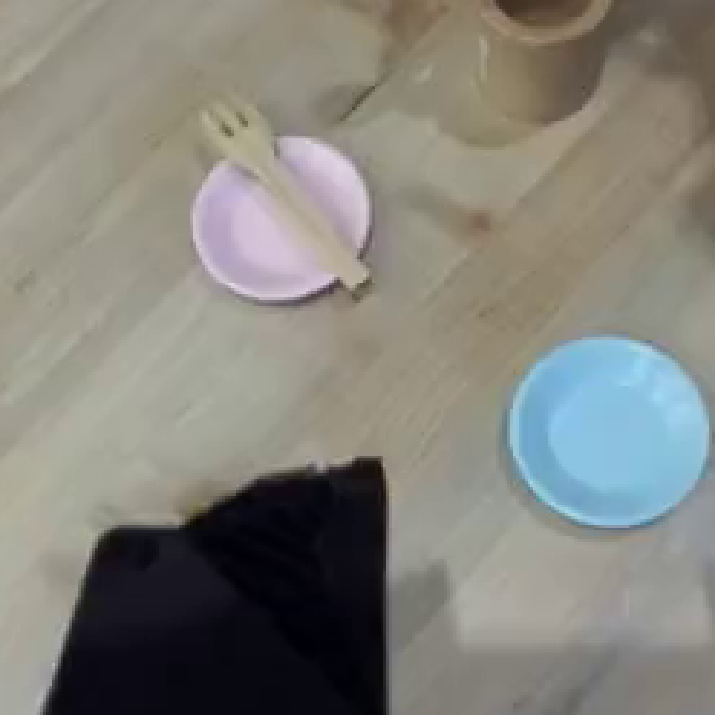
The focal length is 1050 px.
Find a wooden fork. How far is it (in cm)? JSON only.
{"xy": [234, 125], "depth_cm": 46.9}
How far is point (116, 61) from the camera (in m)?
0.507
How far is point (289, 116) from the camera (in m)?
0.489
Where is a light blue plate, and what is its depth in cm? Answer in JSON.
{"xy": [606, 422], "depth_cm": 42.9}
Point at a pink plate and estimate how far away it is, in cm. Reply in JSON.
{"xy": [255, 255], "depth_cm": 46.6}
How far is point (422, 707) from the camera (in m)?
0.406
